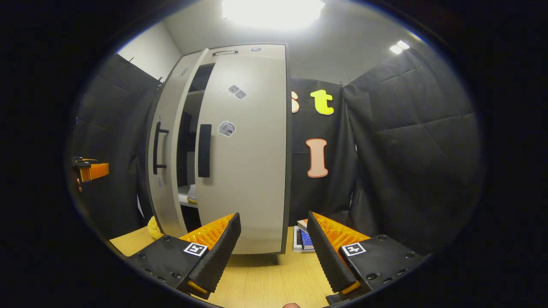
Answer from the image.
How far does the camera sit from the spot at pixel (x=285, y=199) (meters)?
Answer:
0.357 m.
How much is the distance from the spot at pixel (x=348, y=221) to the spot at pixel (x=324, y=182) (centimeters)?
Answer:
42.4 cm.
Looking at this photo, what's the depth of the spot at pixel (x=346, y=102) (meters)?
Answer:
0.959 m.
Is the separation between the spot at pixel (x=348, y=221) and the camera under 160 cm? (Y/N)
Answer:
Y.
